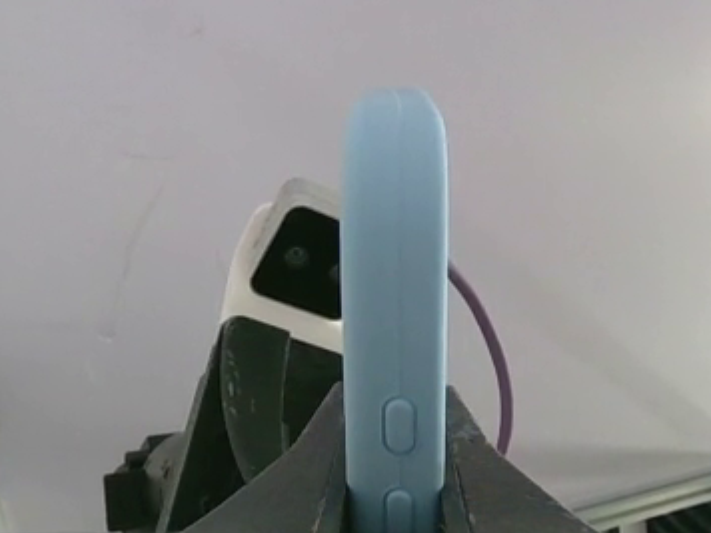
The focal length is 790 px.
(1) From the camera's viewpoint, is the light-blue phone case at (394, 254) closer in than the point at (108, 144)?
[A] Yes
[B] No
Solution: A
(2) Which one is closer up, the point at (556, 164) or the point at (520, 492)?
[A] the point at (520, 492)
[B] the point at (556, 164)
Solution: A
(3) Between the point at (556, 164) and the light-blue phone case at (394, 254), how far is it?
[A] 54.8 inches
[B] 93.4 inches
[C] 32.1 inches
Solution: C
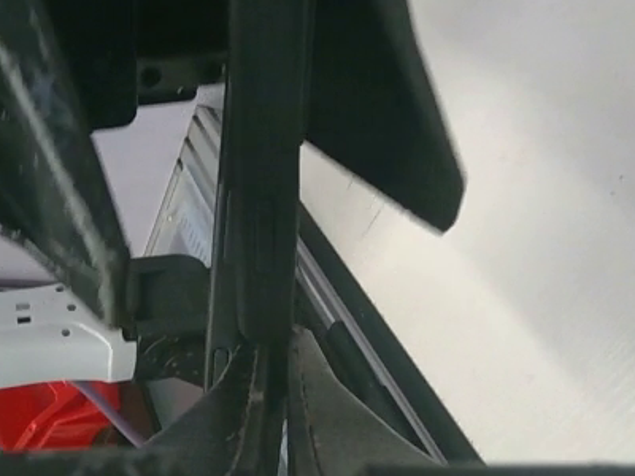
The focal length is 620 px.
(4) From the camera's viewpoint, is the point at (151, 213) closer in than the point at (434, 153)?
[A] Yes
[B] No
Solution: B
(5) Which one is closer up, the point at (165, 53) or the point at (464, 353)?
[A] the point at (464, 353)
[B] the point at (165, 53)
Solution: B
(6) Between the point at (165, 53) and the point at (151, 213), how far is it?
[A] 51.5 inches
[B] 24.8 inches
[C] 107.2 inches
Solution: B
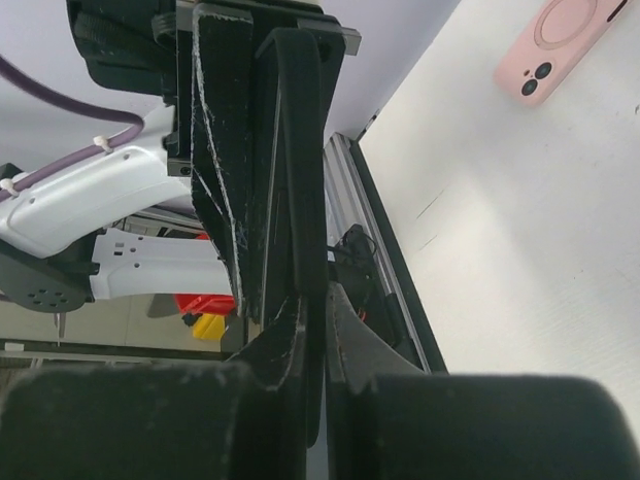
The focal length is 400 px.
(7) From the camera's viewpoint, is the pink phone case at (554, 42) closer in than the point at (191, 18)?
[A] Yes
[B] No
Solution: B
(8) Which one is closer up, the point at (152, 40) or the point at (620, 155)?
[A] the point at (152, 40)
[B] the point at (620, 155)
Solution: A
(9) Between the pink phone case at (554, 42) and the point at (152, 40), how far is it?
[A] 14.3 inches
[B] 29.5 inches
Solution: A
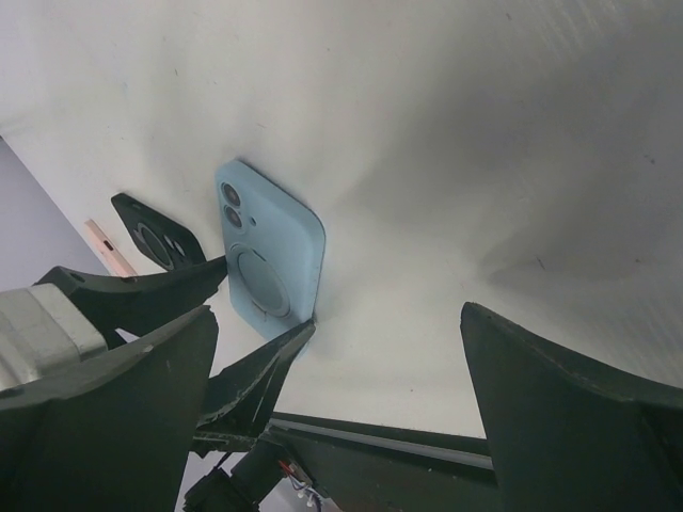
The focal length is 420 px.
(10) From the camera's viewpoint, is the small pink strip at (107, 244) closer in than the dark rail at (374, 443)?
[A] Yes
[B] No
Solution: B
(11) Which one is closer up, the light-blue silicone phone case at (272, 251) or the point at (552, 383)?
[A] the light-blue silicone phone case at (272, 251)
[B] the point at (552, 383)
Solution: B
(12) Between the light-blue silicone phone case at (272, 251) and the small pink strip at (107, 244), how far is it?
[A] 35.4 inches
[B] 19.1 inches
Solution: B
